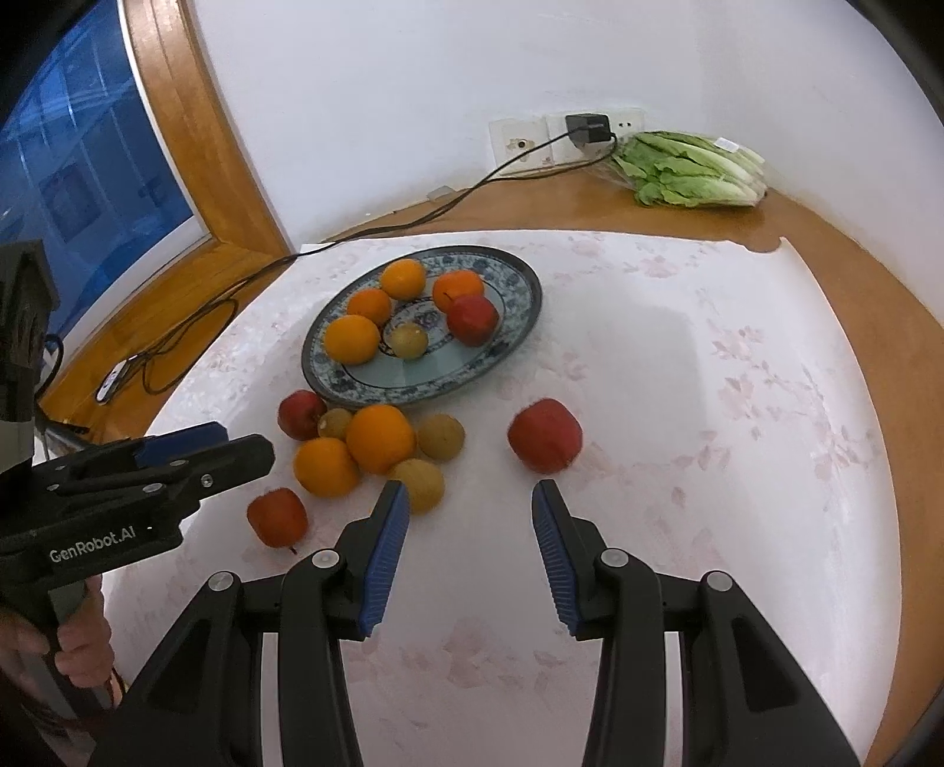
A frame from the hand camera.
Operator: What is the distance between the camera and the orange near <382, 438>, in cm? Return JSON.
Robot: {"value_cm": 16.7}
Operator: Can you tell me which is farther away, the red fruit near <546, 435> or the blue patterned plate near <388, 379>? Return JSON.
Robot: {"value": "blue patterned plate"}
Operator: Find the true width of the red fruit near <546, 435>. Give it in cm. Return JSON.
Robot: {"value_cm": 3.0}
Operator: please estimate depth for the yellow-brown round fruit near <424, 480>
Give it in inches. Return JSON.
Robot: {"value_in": 6.2}
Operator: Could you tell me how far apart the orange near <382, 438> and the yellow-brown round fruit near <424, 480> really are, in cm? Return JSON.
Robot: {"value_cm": 2.9}
